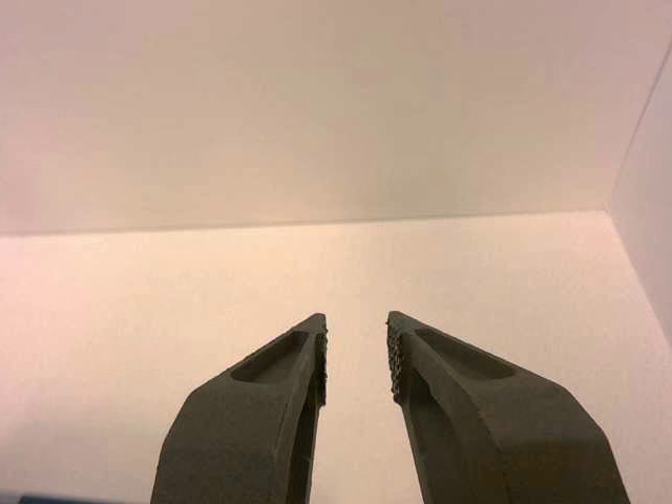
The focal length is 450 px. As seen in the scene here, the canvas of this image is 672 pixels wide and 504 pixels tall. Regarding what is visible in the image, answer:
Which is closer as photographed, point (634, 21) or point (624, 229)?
point (634, 21)

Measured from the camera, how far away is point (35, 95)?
0.511m

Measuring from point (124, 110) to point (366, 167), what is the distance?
295 millimetres

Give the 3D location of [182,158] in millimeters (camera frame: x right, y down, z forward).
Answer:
(-195, -119, 562)

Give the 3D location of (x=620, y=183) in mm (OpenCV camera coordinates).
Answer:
(354, -86, 554)

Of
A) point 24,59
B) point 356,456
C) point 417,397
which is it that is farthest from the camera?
point 24,59

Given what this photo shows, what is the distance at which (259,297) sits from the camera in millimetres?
560

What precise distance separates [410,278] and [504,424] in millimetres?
491

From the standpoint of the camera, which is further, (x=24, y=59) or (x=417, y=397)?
(x=24, y=59)

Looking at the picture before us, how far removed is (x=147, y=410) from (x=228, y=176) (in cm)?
29.4

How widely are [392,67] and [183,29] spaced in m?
0.216

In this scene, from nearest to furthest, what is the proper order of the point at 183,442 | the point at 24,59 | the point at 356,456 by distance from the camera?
1. the point at 183,442
2. the point at 356,456
3. the point at 24,59

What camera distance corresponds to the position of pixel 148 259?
2.050 ft

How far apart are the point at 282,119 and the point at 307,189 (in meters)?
0.105

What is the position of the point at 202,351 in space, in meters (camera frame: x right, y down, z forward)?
(-0.155, 0.115, 0.516)

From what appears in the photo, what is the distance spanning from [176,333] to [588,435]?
1.725 feet

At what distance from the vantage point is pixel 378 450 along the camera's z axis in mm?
425

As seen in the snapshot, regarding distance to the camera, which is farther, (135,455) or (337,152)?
(337,152)

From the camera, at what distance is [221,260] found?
61.0 centimetres

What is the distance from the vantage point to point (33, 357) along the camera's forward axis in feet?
1.777

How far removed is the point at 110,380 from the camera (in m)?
0.509

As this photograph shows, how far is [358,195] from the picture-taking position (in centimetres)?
58.9

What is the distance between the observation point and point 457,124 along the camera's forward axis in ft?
1.663
